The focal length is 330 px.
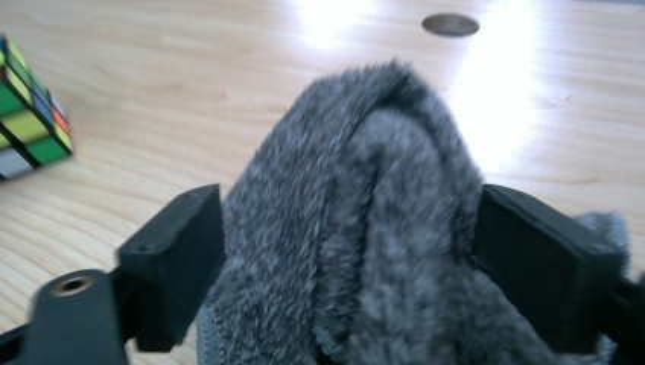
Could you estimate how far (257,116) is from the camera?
0.224 m

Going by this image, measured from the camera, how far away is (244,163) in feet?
0.642

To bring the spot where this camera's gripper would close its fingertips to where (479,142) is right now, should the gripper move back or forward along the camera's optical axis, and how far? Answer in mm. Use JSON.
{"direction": "forward", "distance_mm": 84}

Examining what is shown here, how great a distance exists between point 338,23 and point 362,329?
29.6 centimetres

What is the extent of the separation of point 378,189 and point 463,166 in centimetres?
3.8

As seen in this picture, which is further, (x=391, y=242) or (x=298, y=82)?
(x=298, y=82)

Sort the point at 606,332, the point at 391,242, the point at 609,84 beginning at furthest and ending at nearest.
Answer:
1. the point at 609,84
2. the point at 391,242
3. the point at 606,332

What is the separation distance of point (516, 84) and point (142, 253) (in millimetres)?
257

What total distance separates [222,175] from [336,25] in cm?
20.1

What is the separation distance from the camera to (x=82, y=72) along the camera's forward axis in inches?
10.97

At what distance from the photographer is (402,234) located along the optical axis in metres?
0.093

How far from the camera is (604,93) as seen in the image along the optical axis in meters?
0.220

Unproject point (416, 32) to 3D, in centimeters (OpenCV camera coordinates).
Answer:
(8.4, -13.3, 29.2)

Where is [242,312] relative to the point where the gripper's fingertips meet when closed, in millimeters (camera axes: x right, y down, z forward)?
(-37, 40, 5)

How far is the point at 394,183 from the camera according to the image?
101 mm

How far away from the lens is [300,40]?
0.295 m

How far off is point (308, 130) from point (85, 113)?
201 mm

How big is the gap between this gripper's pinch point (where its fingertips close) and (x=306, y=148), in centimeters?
2.9

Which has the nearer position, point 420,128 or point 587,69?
point 420,128

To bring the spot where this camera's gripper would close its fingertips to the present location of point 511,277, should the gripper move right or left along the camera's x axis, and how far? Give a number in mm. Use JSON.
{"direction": "right", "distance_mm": 36}

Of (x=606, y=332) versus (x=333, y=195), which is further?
(x=333, y=195)

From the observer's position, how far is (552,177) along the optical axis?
0.176m

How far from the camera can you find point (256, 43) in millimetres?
295

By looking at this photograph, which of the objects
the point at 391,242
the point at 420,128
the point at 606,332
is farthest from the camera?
the point at 420,128

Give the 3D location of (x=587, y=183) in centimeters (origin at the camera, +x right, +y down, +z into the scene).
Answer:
(14.0, 0.1, 17.2)

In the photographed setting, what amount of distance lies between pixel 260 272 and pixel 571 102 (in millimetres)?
226

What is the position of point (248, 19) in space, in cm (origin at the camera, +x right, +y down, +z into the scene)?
(-7.3, -16.4, 33.0)
